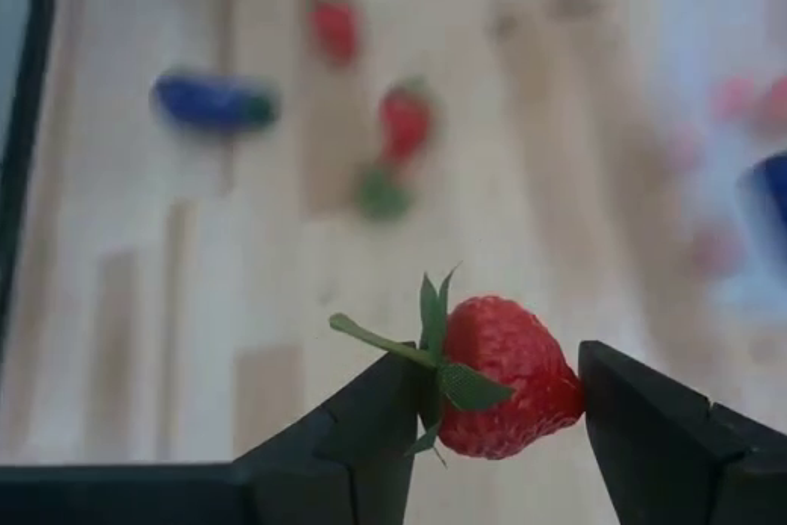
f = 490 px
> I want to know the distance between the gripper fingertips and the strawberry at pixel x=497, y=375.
1.2 cm.
